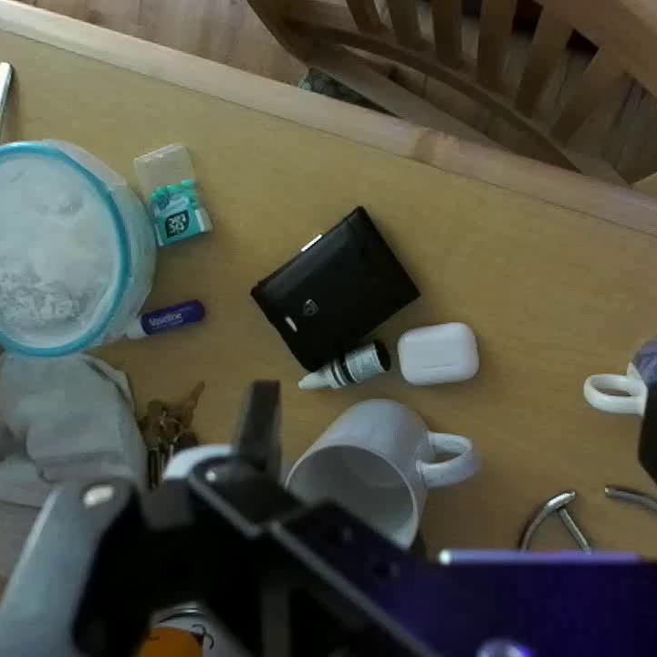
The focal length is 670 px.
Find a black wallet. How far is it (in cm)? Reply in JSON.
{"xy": [341, 286], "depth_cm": 50.6}
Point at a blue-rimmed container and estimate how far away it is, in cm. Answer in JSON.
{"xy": [54, 284], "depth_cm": 51.1}
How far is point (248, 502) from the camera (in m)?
0.107
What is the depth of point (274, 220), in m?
0.536
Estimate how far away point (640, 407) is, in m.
0.425
